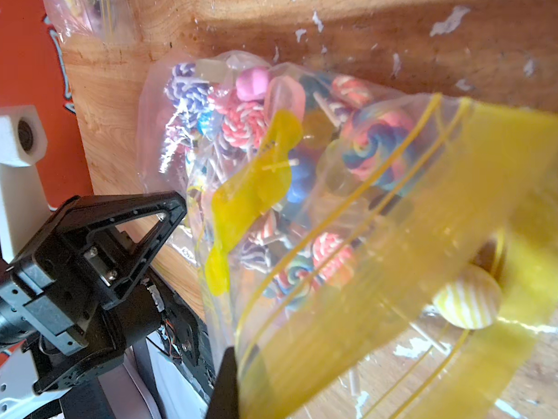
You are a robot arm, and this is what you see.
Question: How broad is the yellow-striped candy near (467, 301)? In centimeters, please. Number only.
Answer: 2.0

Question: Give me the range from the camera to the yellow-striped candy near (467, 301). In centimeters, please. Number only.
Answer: 10.2

